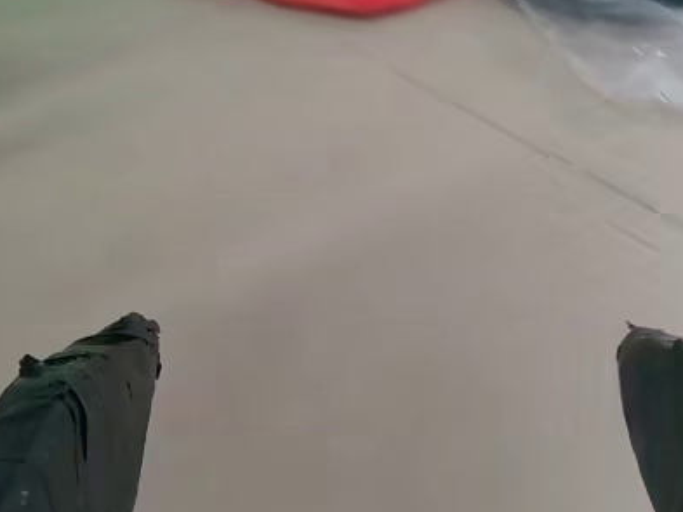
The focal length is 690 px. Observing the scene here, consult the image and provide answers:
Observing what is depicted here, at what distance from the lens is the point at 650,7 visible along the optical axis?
0.427 metres

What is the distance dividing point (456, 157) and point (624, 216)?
0.080 m

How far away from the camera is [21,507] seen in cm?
5.7

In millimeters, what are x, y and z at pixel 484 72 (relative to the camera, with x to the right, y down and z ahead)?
(83, -107, 408)

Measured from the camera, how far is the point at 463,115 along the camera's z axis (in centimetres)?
36.3

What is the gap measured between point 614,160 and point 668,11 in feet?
0.501

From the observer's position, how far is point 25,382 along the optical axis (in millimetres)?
72

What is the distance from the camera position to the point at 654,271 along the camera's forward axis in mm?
268

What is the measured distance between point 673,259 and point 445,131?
0.416 feet

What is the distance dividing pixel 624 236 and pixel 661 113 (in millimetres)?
120

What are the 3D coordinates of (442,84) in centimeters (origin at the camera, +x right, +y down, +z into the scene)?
(5.6, -9.6, 39.4)

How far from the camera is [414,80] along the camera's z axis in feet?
1.303

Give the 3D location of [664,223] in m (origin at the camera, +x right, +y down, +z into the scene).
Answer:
(0.136, -0.014, 0.293)

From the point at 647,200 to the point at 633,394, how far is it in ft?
0.764

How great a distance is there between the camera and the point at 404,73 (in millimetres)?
405

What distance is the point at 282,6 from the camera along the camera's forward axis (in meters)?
0.488

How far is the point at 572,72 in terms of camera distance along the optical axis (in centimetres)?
40.9
